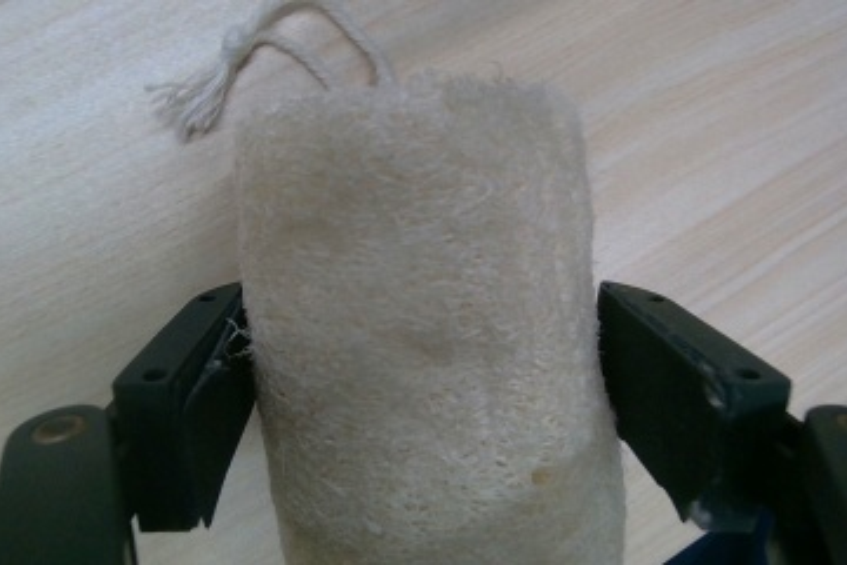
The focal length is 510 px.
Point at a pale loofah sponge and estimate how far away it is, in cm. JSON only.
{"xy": [415, 201], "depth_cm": 7.0}
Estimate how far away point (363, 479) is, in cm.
7.5
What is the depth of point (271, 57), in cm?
10.7
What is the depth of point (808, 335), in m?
0.170
